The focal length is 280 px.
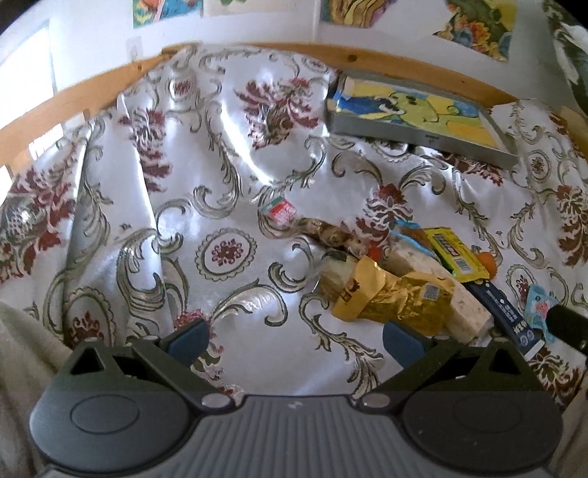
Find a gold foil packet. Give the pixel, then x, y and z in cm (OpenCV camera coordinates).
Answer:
(397, 300), at (8.9, 3.9, 22.9)

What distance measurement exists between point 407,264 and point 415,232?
52 mm

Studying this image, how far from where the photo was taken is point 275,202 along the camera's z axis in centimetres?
32.6

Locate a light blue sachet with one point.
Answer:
(538, 311)

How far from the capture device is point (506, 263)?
0.300 meters

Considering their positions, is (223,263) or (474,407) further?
(223,263)

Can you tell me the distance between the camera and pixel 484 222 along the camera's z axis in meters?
0.345

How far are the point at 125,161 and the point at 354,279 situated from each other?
0.275 meters

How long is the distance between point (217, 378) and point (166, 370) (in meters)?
0.144

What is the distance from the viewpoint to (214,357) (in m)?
0.206

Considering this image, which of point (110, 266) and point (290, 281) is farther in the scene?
point (290, 281)

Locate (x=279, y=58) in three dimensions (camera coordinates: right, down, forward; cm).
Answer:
(-3.2, -38.0, 42.4)

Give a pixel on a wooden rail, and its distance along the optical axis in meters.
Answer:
[92, 99], 0.316 meters

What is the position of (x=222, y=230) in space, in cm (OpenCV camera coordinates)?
(-8.7, -3.0, 31.2)

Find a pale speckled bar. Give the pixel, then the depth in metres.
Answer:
[459,305], 0.221 metres

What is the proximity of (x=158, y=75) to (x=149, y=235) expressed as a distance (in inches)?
13.84

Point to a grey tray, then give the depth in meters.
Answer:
(419, 134), 0.380 meters

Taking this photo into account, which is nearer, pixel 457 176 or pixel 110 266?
pixel 110 266

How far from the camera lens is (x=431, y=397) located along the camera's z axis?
55mm

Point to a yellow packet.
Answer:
(455, 255)

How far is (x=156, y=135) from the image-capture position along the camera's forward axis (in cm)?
32.5

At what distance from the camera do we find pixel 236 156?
331 mm

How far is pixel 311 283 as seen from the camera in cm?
27.6
